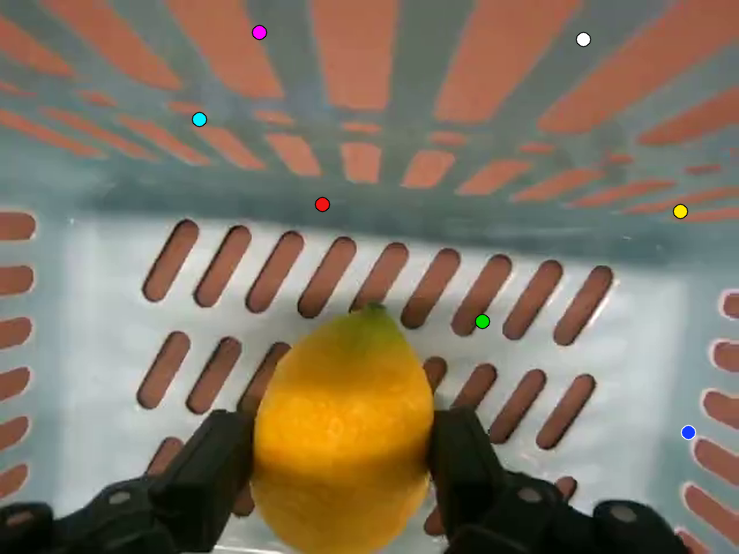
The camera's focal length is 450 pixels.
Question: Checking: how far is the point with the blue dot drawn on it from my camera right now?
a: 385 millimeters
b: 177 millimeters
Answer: b: 177 millimeters

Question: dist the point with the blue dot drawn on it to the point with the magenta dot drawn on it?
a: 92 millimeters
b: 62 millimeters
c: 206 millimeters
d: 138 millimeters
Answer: c: 206 millimeters

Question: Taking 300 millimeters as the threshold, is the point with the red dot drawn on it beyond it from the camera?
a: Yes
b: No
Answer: b: No

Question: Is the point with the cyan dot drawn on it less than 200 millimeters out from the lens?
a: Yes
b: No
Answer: a: Yes

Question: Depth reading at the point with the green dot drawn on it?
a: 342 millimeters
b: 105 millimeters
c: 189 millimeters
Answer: c: 189 millimeters

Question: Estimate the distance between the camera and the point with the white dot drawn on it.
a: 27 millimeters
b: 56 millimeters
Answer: b: 56 millimeters

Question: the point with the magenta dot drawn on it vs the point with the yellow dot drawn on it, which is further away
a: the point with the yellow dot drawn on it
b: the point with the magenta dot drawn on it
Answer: a: the point with the yellow dot drawn on it

